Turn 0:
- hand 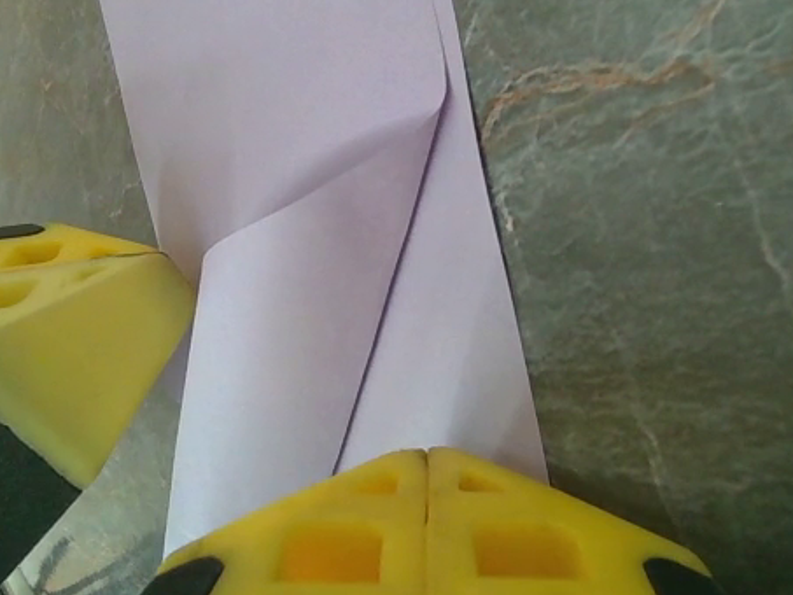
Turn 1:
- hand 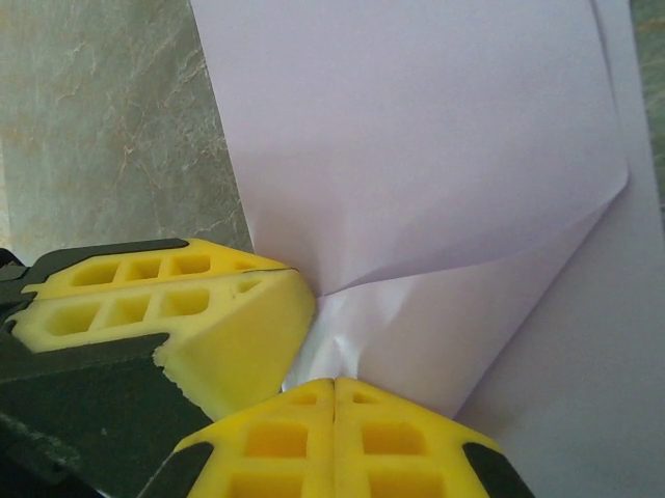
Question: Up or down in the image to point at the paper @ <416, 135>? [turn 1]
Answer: up

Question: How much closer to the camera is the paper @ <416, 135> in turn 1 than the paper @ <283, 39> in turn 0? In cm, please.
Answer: 3.3 centimetres

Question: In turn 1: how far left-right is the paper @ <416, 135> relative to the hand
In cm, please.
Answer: 1.6 centimetres to the right

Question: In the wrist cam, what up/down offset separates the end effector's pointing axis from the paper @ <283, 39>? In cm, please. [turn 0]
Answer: 5.0 centimetres up

